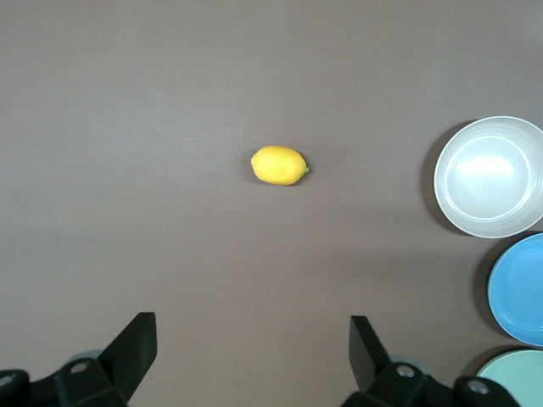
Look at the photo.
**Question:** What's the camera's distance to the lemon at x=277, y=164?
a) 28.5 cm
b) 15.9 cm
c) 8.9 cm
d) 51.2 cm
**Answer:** d

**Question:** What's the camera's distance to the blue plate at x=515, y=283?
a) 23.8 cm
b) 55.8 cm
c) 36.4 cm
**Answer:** b

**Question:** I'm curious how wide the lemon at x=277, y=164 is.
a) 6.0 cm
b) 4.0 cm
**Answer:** a

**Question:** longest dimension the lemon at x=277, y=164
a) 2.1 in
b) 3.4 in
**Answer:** b

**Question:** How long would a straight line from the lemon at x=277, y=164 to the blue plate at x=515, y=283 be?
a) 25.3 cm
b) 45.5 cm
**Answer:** b

